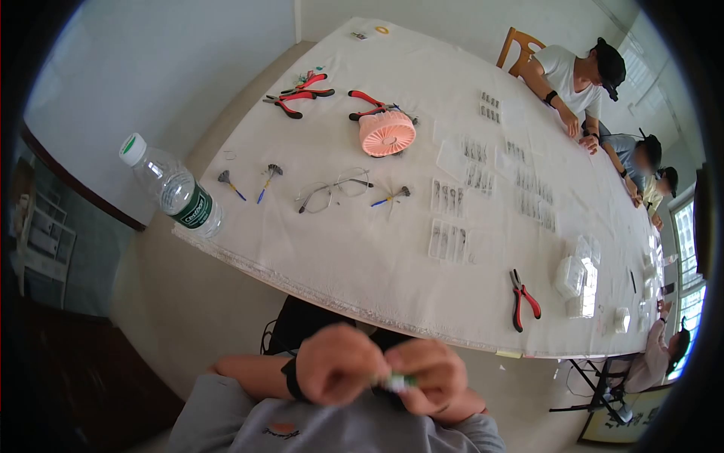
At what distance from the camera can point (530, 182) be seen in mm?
449

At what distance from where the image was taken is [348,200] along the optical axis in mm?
378

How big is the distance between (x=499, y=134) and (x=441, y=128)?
7.40 inches

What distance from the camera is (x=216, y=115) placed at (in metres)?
1.351

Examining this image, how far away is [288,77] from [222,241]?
42.6cm

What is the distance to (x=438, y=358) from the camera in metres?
0.145

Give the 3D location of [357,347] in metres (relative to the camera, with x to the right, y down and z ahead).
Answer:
(-0.002, 0.084, 0.139)

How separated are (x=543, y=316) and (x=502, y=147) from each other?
40.5cm

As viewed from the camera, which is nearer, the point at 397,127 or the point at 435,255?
the point at 397,127

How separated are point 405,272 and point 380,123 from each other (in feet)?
0.744

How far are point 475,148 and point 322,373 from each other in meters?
0.508

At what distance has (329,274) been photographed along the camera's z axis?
1.104ft

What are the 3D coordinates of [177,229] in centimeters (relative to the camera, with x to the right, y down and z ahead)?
(-33.3, 1.5, 32.4)

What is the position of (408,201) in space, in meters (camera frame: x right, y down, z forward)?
(0.084, -0.034, 0.388)

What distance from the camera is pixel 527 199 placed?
42.7 cm

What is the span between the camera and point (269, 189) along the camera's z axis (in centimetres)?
37.0

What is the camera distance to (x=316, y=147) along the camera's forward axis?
1.341ft

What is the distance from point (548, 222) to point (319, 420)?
0.584 m

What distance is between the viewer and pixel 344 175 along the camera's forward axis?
1.256ft
